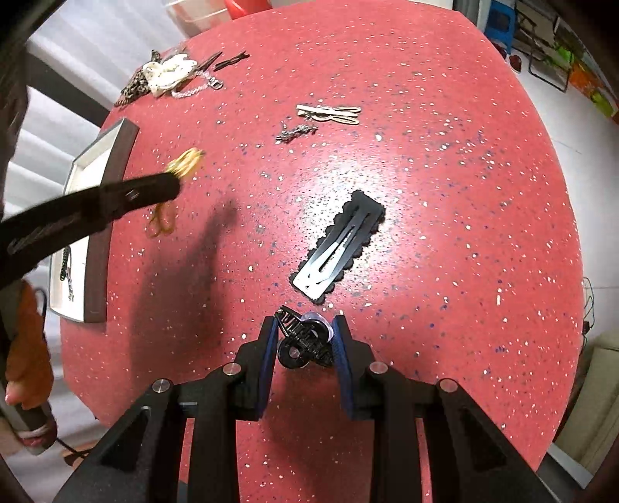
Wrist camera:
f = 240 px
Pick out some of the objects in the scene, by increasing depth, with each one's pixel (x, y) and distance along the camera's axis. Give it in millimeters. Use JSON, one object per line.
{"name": "silver hair clip", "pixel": [344, 115], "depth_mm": 174}
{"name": "silver hair clip", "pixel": [286, 136], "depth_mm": 181}

